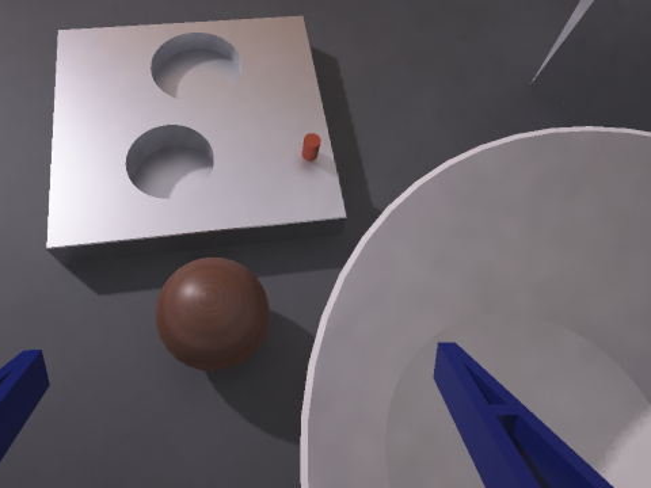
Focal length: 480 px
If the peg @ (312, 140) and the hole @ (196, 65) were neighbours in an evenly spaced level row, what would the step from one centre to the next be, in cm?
Approx. 7.4 cm.
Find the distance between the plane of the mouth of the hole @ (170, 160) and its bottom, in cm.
Approx. 1.6 cm.
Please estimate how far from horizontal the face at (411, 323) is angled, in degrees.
Approx. 54 degrees.
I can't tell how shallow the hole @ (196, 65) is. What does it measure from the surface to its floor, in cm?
Approx. 1.1 cm.
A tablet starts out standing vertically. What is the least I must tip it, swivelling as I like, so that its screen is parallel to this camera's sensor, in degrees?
Approx. 65 degrees.
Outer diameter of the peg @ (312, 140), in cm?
Approx. 0.7 cm.
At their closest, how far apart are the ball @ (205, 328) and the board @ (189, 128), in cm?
Approx. 1.5 cm.
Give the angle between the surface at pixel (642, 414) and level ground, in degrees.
Approx. 0 degrees.
